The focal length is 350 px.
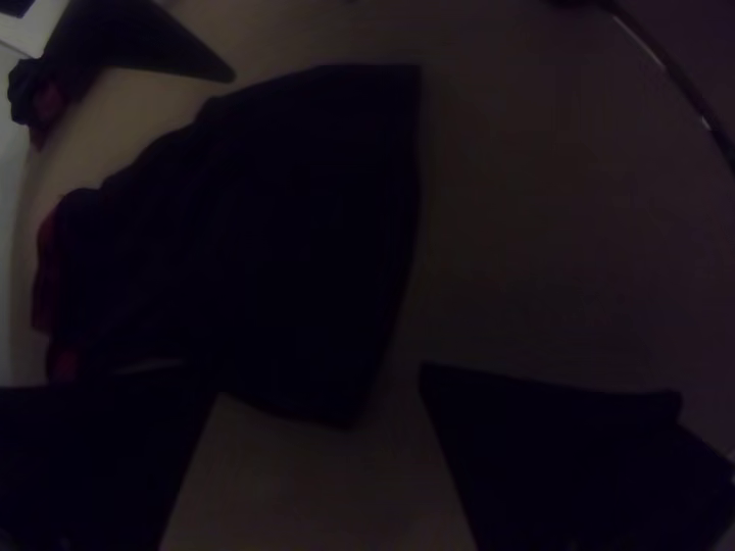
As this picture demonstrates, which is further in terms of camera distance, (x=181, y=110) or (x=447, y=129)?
(x=181, y=110)

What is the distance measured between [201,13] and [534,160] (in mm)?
355

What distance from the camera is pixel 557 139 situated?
144 millimetres

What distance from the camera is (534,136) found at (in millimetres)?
148

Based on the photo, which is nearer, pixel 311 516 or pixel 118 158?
pixel 311 516

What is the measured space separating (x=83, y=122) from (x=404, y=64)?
16.40 inches

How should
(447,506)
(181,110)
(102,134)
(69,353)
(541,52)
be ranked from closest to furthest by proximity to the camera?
(447,506), (541,52), (69,353), (181,110), (102,134)

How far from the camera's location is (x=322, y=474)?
5.92 inches

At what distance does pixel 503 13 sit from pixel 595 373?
206 millimetres

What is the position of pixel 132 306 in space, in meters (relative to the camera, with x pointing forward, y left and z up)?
(0.189, 0.150, -0.020)

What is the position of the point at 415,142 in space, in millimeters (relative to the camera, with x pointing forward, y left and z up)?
(163, -25, 65)

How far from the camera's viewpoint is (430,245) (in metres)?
0.155

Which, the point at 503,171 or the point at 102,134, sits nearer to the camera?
the point at 503,171

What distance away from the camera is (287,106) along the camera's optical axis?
16.8cm

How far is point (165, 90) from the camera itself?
251 millimetres

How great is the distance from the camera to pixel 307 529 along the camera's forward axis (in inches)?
5.74

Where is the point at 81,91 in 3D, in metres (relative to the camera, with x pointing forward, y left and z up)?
(0.333, 0.404, 0.279)

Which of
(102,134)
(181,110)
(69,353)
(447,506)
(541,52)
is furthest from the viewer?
(102,134)

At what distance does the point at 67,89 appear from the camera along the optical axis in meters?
0.329

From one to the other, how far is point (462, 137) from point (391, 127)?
0.035 m

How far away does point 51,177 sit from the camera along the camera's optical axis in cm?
32.2

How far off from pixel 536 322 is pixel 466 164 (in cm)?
7.8

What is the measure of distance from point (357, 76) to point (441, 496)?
0.688 feet
